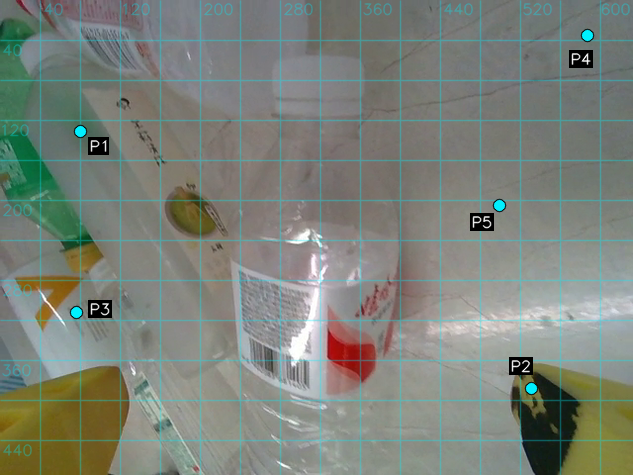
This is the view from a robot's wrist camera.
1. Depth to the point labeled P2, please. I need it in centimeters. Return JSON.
{"value_cm": 8.5}
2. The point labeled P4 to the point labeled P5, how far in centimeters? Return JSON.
{"value_cm": 5.8}
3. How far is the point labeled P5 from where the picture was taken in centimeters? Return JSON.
{"value_cm": 14.5}
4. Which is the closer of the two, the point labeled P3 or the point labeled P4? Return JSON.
{"value": "point labeled P4"}
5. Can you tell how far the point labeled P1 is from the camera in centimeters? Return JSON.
{"value_cm": 19.6}
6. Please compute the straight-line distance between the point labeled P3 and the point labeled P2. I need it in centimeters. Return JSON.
{"value_cm": 30.1}
